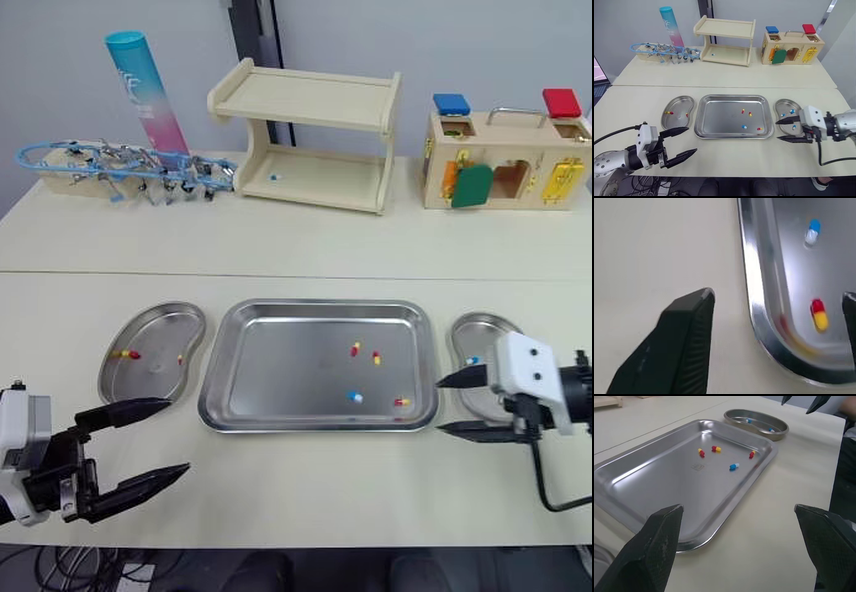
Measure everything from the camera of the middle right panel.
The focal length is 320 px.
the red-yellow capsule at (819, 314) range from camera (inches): 8.1
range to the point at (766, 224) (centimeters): 23.8
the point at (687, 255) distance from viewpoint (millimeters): 235
